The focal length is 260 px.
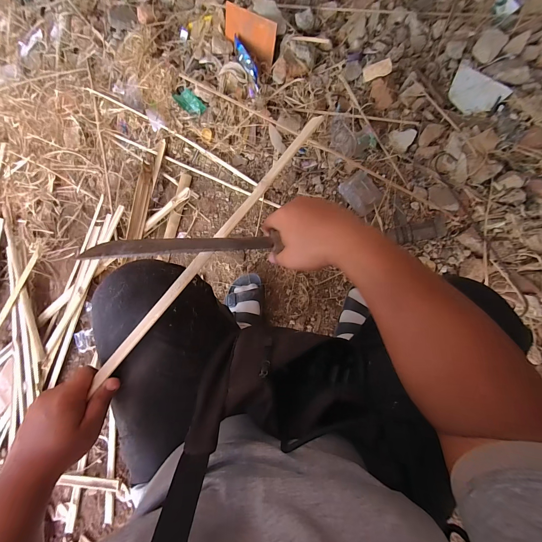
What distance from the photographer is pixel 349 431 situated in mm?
329

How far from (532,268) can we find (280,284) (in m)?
0.654

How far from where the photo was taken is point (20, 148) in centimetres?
92.1

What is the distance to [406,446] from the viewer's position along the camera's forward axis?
29.1 cm

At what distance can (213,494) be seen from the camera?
0.797 ft

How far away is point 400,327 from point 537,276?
2.218 ft

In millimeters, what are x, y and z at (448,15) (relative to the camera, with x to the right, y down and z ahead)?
(567, -817, 842)

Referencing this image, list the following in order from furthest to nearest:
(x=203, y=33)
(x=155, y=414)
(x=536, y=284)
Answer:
(x=203, y=33) → (x=536, y=284) → (x=155, y=414)

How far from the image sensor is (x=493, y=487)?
19.1cm

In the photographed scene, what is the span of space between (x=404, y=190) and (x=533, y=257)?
0.357m

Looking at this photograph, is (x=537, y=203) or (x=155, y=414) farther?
(x=537, y=203)

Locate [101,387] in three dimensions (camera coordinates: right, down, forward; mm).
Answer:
(-213, 146, 331)

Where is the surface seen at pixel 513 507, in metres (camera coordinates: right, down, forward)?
(0.163, 0.159, 0.177)

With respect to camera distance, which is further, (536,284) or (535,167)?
(535,167)

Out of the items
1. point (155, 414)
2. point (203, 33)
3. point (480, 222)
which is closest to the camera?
point (155, 414)

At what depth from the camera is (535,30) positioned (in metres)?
0.814

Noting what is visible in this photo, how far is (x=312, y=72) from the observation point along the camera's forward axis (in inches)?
34.06

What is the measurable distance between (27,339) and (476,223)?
1.380m

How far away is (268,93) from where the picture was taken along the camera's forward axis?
2.783 ft

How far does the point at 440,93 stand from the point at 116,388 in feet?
3.644

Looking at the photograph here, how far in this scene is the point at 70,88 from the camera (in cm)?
93.2

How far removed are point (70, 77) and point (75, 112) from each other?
0.481 feet

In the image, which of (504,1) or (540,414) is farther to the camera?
(504,1)
